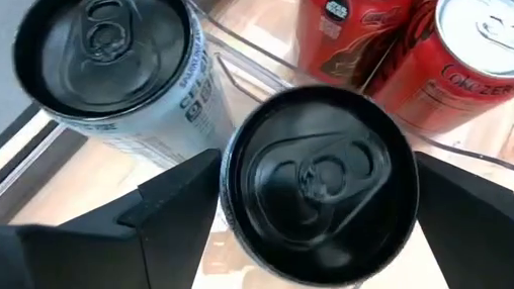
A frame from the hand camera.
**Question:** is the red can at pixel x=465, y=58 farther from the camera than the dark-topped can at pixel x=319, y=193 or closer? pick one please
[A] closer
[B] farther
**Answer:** B

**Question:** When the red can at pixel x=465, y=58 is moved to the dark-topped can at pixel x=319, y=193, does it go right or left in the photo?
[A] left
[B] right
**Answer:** A

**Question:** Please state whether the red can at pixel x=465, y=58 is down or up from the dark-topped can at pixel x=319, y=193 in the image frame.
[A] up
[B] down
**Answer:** A

